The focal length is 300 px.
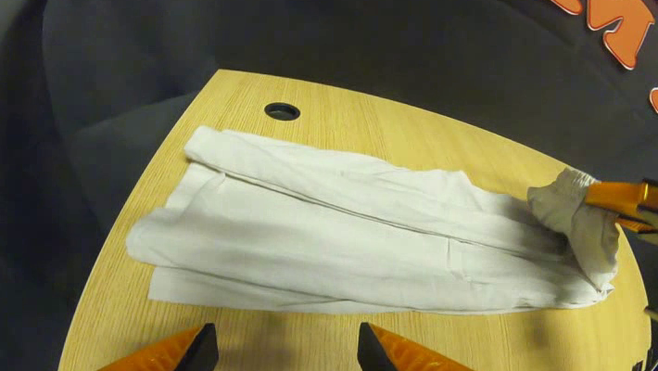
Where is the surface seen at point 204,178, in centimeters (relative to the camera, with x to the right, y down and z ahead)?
(-14.3, -1.1, 32.0)

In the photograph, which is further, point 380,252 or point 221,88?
point 221,88

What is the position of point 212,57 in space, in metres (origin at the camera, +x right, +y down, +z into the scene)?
(-0.221, -0.296, 0.512)

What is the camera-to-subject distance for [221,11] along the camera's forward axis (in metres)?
0.429

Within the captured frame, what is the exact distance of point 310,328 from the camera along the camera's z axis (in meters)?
0.227

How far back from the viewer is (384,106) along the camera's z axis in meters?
0.597

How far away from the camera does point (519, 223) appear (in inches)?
16.16

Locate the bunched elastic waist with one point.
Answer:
(563, 201)

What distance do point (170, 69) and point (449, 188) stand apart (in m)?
0.548

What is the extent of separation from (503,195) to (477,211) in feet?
0.354

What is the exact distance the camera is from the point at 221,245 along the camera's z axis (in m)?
0.259

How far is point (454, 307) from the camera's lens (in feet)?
0.880

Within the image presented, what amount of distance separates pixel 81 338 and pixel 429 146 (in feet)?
1.918

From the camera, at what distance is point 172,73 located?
19.02 inches

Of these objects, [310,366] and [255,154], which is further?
[255,154]

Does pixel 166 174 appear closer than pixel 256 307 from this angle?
No

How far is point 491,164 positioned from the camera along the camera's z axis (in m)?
0.552

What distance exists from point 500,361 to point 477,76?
59.2 centimetres
